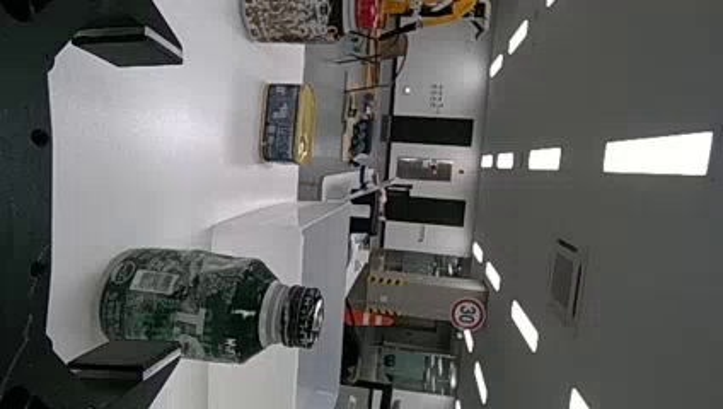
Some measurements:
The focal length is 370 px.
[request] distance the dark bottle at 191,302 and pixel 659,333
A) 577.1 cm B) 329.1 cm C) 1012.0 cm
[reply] B)
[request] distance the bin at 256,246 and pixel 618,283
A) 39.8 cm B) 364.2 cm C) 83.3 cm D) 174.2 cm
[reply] B)
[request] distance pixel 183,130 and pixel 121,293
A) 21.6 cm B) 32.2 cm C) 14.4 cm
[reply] C)
